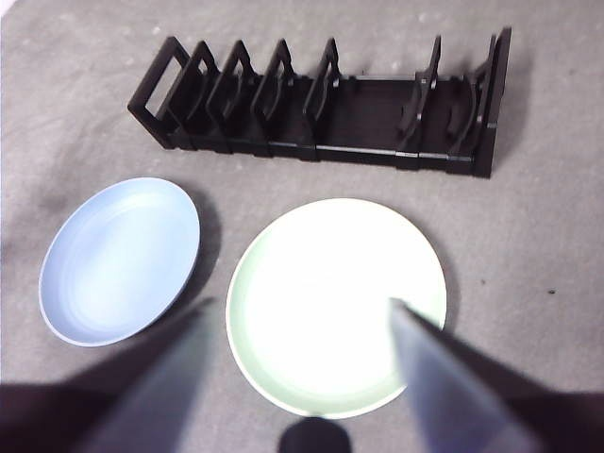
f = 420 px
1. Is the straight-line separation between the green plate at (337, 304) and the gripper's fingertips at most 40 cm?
yes
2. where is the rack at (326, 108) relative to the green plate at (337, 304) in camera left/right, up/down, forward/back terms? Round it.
1 cm to the left / 21 cm up / 9 cm forward
